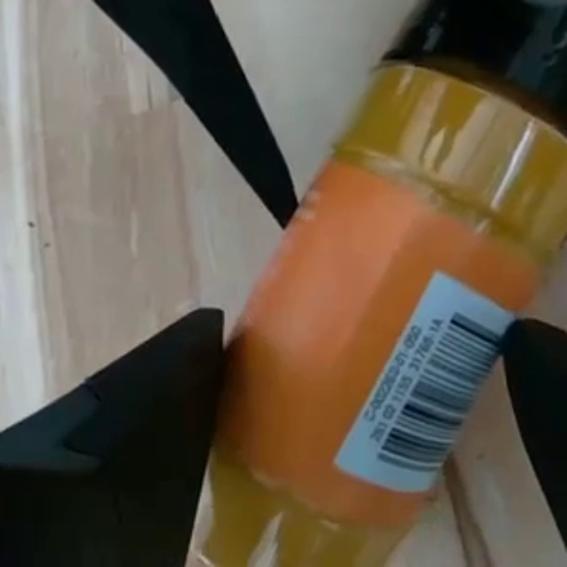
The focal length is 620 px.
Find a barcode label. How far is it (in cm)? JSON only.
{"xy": [398, 442], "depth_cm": 8.9}
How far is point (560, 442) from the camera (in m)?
0.087
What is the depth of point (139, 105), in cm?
17.7
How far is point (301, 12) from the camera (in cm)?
16.5
